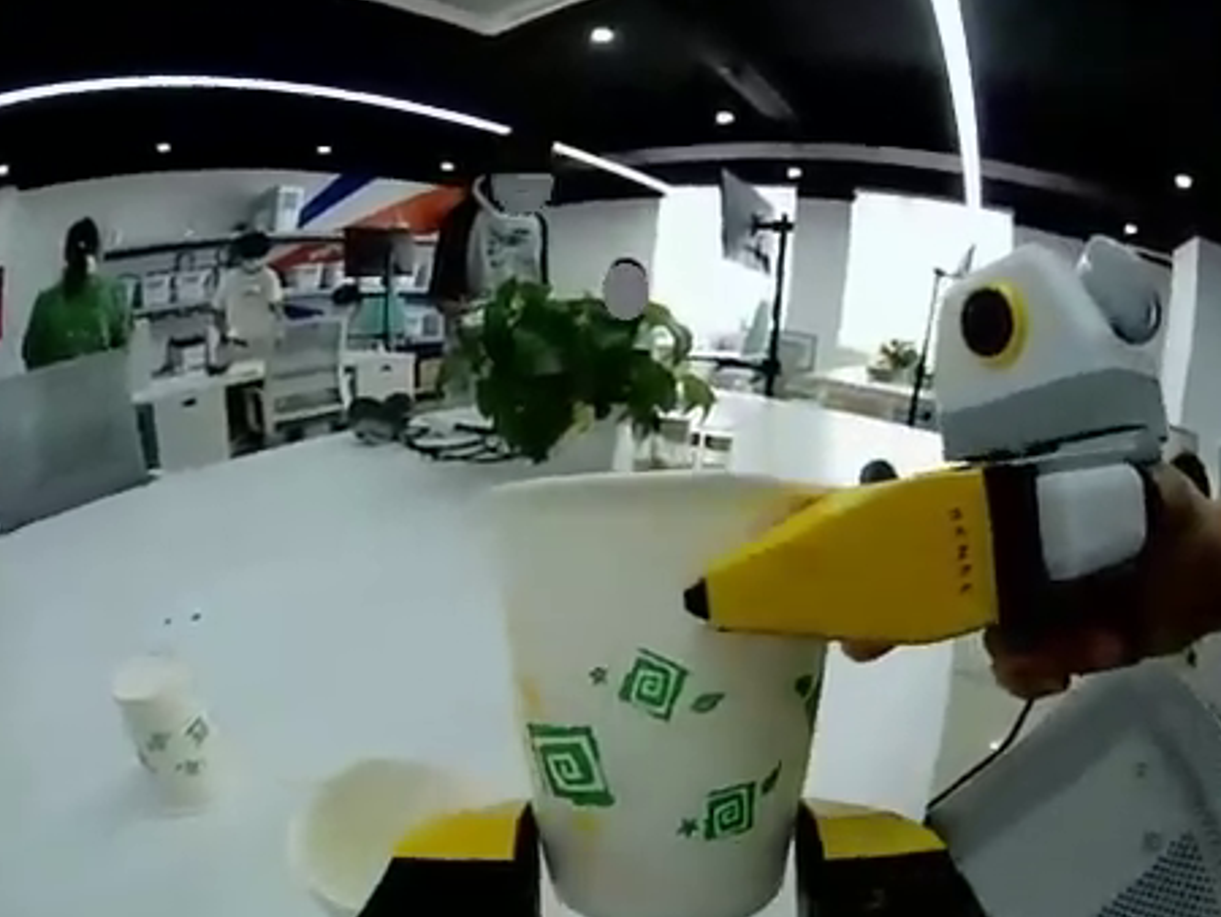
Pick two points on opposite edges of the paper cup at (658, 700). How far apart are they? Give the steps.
Actual span: about 5.5 cm
Edges: (520, 718), (822, 679)
Span in pixels = sqrt((822 - 520)^2 + (718 - 679)^2) = 305 px
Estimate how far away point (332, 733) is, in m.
0.324
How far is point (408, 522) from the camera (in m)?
0.672
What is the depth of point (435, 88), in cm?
313.6
